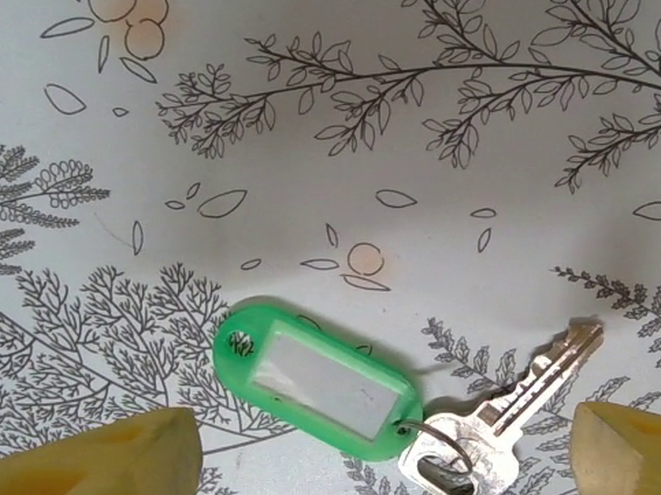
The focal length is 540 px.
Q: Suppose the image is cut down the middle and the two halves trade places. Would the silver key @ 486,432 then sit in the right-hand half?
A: no
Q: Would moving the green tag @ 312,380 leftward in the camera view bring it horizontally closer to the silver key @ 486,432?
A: no
